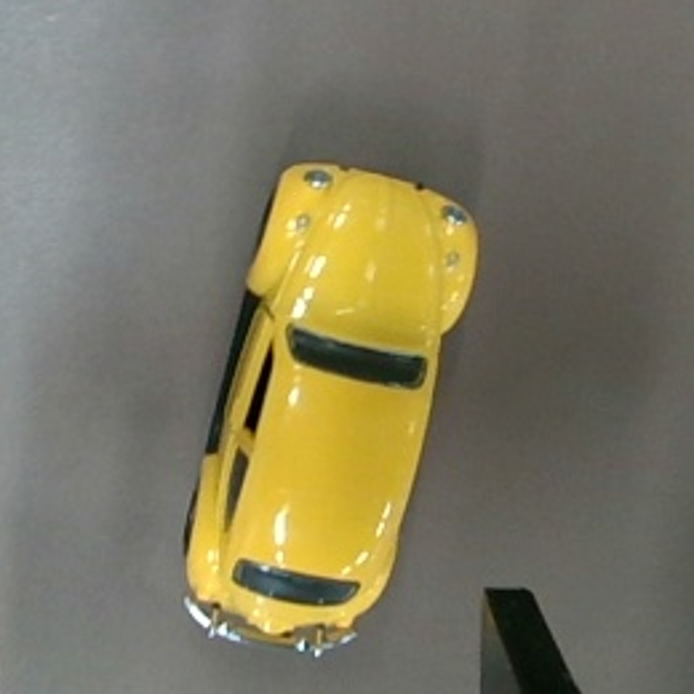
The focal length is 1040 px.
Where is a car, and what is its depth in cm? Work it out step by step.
Pixel: (361, 270)
Edges: (258, 641), (387, 178)
Size in the image = √((387 - 258)² + (641 - 178)²) = 481 px
Physical size ≈ 10.6 cm
Depth = focal length × physical size / size in the image = 1040 × 10.6 / 481 = 22.9 cm
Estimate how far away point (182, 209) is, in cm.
23.4
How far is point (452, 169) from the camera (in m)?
0.241
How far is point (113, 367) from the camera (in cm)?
23.5
